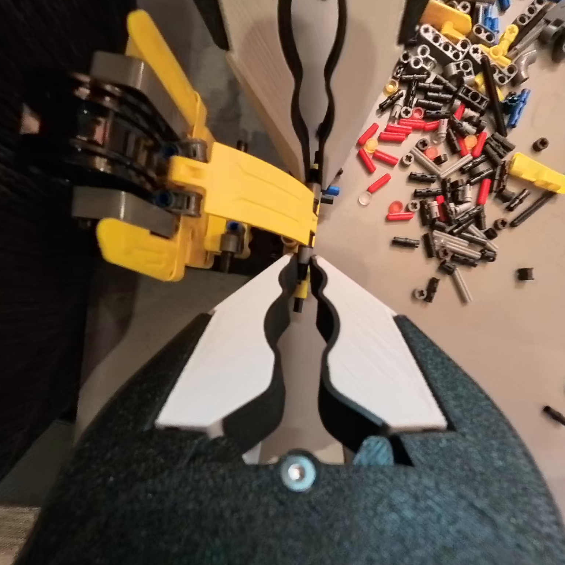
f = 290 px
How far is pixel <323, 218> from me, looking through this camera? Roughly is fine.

The depth is 19 centimetres.

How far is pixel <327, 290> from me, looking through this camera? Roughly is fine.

The depth is 11 centimetres.

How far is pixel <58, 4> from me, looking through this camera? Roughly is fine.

The depth is 10 centimetres.

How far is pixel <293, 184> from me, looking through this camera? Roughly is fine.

The depth is 12 centimetres.

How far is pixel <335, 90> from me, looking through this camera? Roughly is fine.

The depth is 11 centimetres.

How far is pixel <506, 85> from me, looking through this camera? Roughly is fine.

The depth is 18 centimetres.

